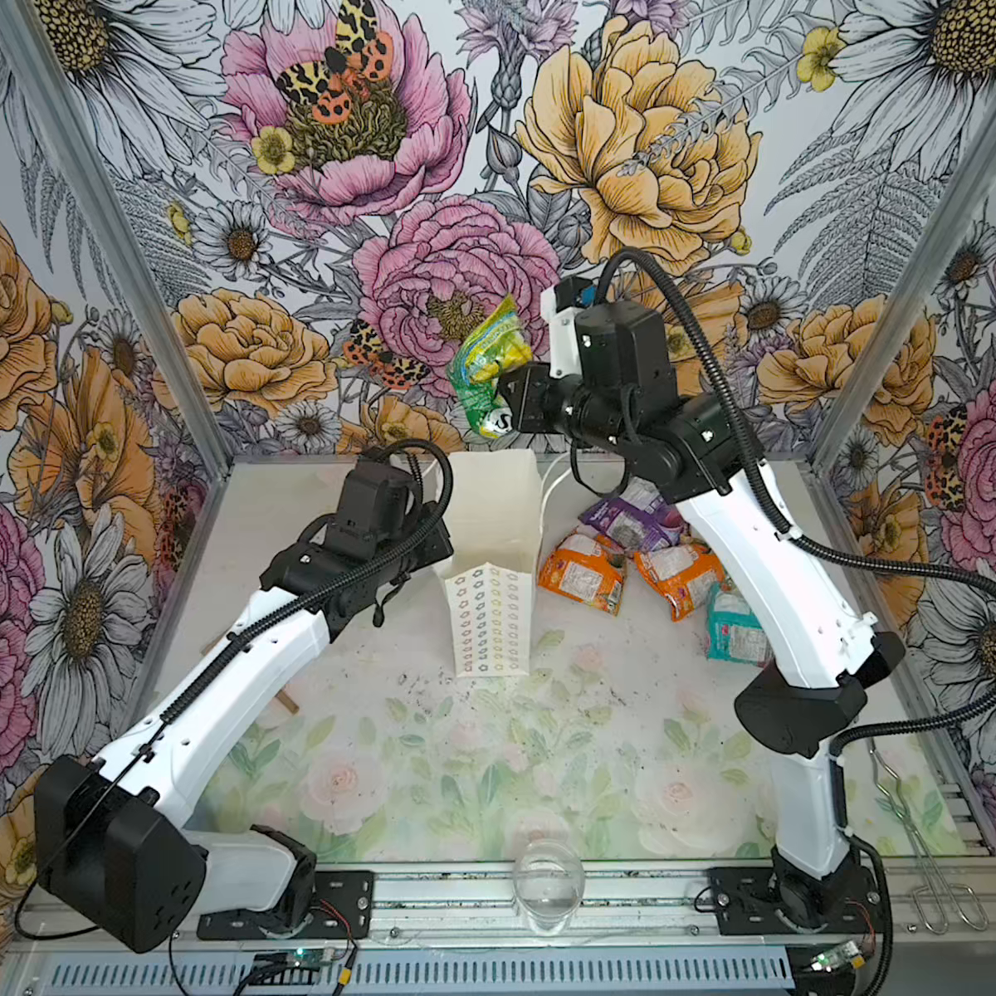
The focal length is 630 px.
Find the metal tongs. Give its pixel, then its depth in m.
(929, 902), 0.764 m
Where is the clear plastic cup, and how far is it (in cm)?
(549, 877), 78.6 cm
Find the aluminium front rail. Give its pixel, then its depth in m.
(923, 898), 0.772 m
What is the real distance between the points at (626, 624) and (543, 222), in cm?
62.5
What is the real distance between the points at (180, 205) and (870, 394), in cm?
116.5
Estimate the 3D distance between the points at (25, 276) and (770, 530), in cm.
87.7
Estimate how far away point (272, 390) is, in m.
1.16
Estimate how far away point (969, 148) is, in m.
0.85
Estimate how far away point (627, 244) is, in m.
0.95
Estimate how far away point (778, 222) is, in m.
0.93
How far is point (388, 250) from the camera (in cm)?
95.4
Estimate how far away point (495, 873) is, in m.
0.79
